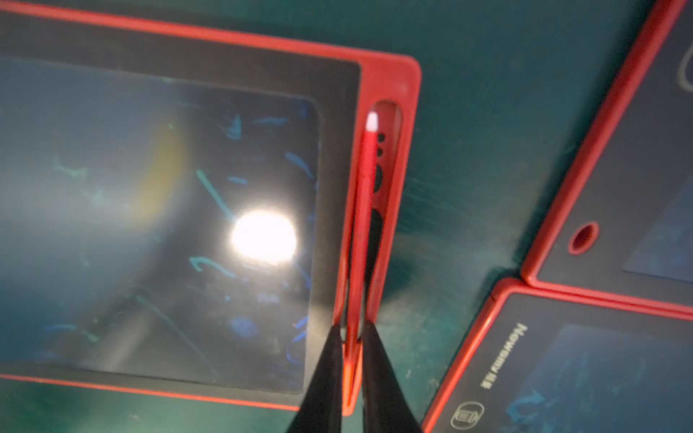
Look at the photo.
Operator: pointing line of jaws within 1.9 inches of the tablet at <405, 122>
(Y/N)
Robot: N
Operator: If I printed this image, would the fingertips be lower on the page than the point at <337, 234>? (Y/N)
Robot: Y
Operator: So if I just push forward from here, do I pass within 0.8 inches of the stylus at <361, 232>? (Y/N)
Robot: N
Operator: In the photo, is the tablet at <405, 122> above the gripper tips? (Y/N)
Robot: Y
